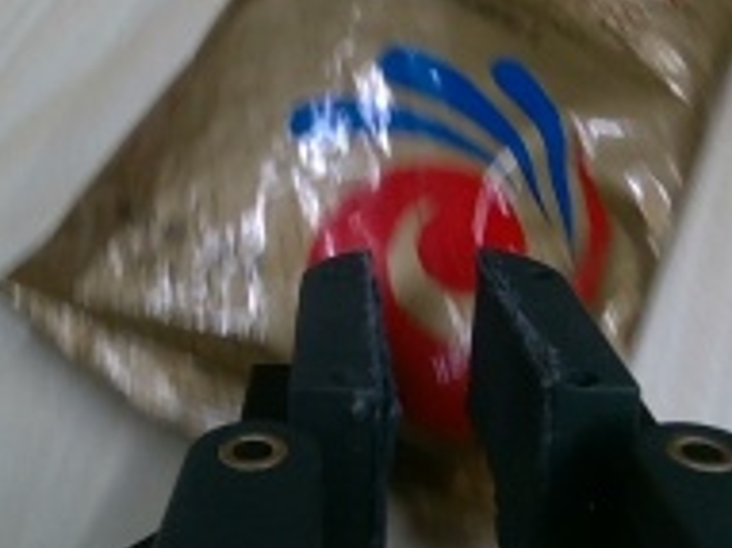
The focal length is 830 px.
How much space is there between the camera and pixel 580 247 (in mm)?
127

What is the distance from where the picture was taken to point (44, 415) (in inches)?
5.04

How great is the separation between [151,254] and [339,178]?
0.03m

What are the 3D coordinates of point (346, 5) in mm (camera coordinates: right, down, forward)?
(-3, -44, 136)

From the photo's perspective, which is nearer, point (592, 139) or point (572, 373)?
point (572, 373)

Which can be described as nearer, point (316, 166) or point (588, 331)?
point (588, 331)

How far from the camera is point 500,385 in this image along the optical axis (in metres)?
0.09

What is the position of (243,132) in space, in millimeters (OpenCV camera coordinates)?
(-19, -22, 127)

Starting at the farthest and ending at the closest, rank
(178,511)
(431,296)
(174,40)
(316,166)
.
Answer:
(174,40)
(316,166)
(431,296)
(178,511)

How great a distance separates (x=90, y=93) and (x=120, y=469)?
7.0 centimetres

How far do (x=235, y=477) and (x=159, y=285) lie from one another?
0.06 metres

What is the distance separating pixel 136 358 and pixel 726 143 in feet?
0.39

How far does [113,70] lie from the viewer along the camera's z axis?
0.16 metres

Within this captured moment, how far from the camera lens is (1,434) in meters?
0.13

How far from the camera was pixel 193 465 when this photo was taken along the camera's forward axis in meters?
0.07

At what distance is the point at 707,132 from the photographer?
16.3cm

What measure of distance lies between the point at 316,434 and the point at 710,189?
0.11 m

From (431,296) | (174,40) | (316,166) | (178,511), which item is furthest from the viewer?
(174,40)

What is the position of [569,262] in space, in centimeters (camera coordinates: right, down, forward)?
(3.0, -0.2, 12.5)

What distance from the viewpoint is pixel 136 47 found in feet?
0.52

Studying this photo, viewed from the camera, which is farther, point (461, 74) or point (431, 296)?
point (461, 74)

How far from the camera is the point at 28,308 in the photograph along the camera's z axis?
0.407ft
